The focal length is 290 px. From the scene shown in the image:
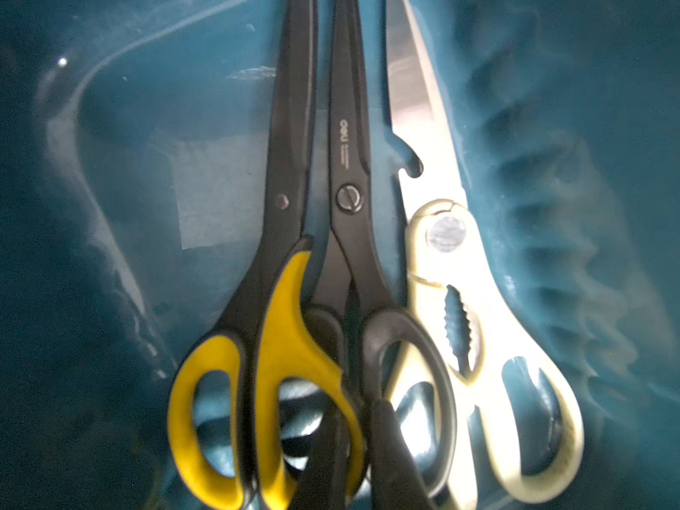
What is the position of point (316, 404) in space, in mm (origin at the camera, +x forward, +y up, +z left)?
(109, -53, 9)

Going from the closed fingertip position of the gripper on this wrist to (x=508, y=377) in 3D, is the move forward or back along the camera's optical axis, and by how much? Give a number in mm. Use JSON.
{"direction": "forward", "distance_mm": 18}

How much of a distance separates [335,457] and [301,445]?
0.045 metres

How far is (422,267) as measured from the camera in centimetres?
10.0

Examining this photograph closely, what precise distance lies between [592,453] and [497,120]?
12.5 centimetres

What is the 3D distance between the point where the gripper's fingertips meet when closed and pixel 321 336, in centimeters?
2.7

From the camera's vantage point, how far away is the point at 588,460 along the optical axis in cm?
10.8

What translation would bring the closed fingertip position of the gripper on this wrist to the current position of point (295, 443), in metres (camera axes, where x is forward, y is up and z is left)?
(0.014, -0.016, 0.022)

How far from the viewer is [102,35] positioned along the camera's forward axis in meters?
0.091

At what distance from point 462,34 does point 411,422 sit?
0.431 feet

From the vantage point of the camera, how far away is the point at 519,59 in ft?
0.257

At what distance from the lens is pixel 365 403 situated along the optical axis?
9.5 cm

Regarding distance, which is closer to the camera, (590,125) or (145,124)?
(590,125)

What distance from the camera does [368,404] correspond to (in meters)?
0.095

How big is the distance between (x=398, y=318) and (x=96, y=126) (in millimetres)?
114

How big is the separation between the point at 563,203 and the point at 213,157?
11.3cm

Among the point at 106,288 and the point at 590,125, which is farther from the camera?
the point at 106,288

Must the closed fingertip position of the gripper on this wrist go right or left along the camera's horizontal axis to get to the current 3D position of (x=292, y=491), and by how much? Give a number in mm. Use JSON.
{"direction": "left", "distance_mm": 20}

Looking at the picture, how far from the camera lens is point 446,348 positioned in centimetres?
10.5

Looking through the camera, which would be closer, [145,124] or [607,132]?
[607,132]

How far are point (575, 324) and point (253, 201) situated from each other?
0.398 feet

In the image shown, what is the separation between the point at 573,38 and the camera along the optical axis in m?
0.064

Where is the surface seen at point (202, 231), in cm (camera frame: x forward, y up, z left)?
(10.2, 0.8, 4.7)

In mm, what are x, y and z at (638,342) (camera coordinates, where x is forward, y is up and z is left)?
(80, -24, -89)

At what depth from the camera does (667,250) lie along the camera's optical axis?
64 millimetres
